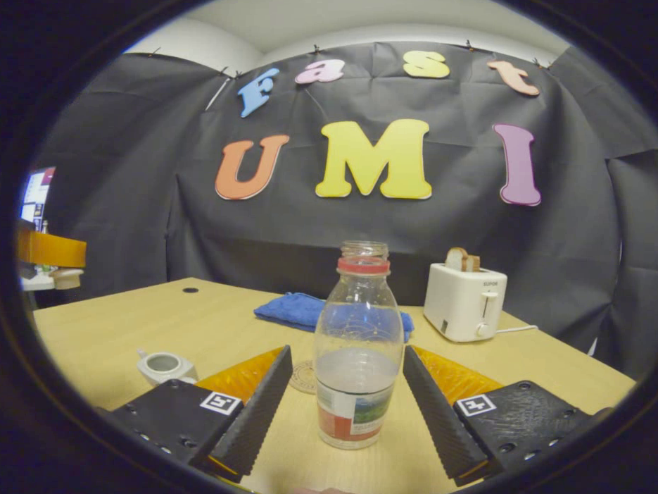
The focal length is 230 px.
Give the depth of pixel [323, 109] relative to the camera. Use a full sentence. The estimated depth of pixel [323, 109] from the camera is 72.9 cm.
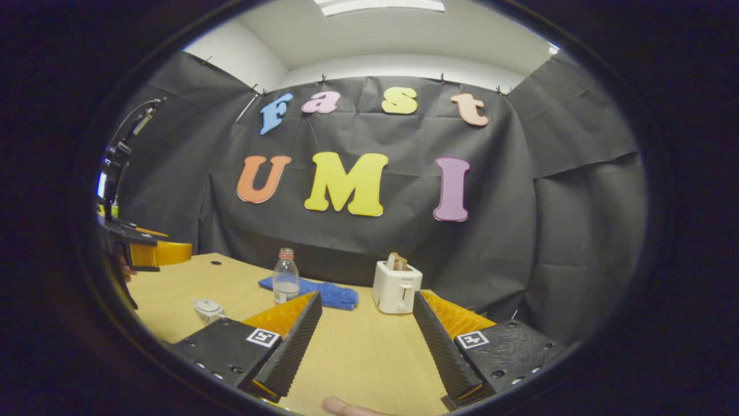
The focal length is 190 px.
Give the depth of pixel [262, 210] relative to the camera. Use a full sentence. The estimated depth of pixel [262, 210] from the camera is 84.5 cm.
